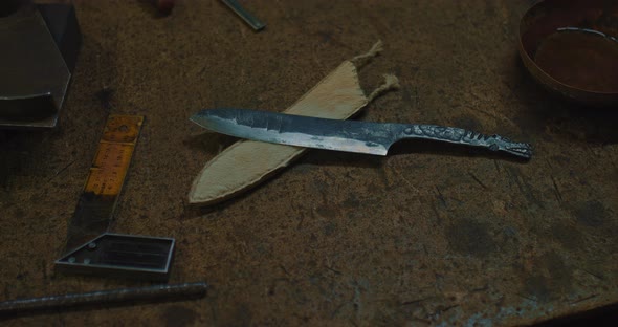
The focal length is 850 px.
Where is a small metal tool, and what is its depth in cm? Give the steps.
Position in the image: (100, 214)
Opposite edges: (110, 115), (114, 275)
Size in the image = √((114 - 110)² + (275 - 115)²) = 160 px
True size ≈ 12.9 cm
Depth = focal length · true size / size in the image = 850 · 12.9 / 160 = 68.5 cm
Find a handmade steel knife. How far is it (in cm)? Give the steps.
Position in the image: (341, 131)
Opposite edges: (191, 118), (530, 147)
Size in the image = √((530 - 191)² + (147 - 118)²) = 340 px
True size ≈ 29.6 cm
Depth = focal length · true size / size in the image = 850 · 29.6 / 340 = 74.0 cm
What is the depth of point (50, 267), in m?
0.676
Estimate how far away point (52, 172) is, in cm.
73.2
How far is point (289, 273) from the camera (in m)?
0.679
